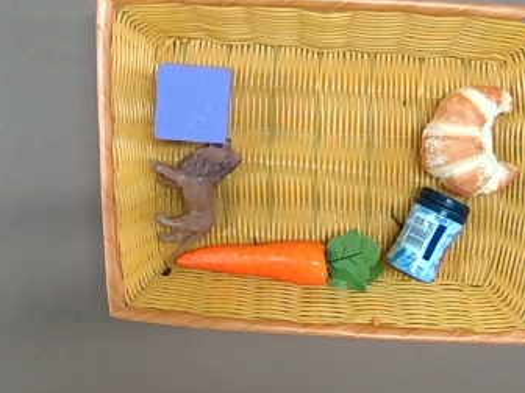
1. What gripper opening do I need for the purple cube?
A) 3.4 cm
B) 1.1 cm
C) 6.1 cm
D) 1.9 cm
C
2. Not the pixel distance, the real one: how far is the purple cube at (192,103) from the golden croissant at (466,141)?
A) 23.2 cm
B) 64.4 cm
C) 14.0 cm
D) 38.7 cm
A
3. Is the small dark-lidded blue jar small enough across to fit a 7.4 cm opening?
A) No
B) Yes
B
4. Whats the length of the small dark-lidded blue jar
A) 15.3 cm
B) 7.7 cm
B
